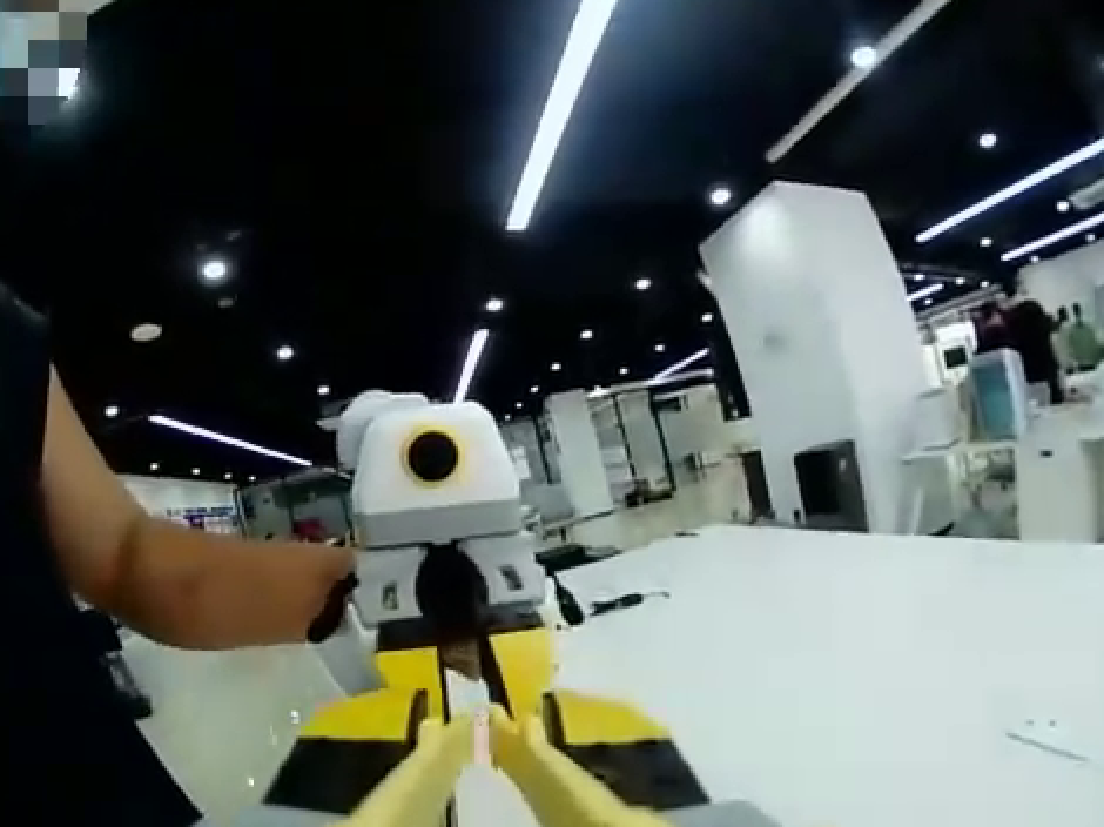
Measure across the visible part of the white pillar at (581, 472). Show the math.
True size ≈ 148.2 cm
Edges: (563, 392), (592, 516)
Size in the image = √((592 − 563)² + (516 − 392)²) = 127 px
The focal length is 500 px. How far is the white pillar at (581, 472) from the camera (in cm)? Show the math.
Depth = focal length × true size / size in the image = 500 × 148.2 / 127 = 583.5 cm
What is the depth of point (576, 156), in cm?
229.2
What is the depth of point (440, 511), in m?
0.218
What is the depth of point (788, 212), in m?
2.298
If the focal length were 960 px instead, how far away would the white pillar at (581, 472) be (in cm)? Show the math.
Depth = focal length × true size / size in the image = 960 × 148.2 / 127 = 1120.3 cm
